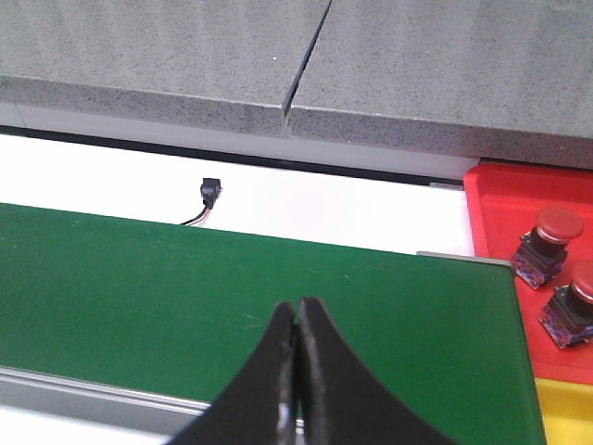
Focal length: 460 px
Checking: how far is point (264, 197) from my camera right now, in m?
0.534 m.

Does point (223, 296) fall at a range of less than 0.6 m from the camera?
Yep.

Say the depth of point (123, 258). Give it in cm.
37.8 cm.

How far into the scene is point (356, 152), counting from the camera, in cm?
54.2 cm.

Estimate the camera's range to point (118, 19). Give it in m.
0.662 m.

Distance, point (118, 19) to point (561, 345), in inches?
26.6 in.

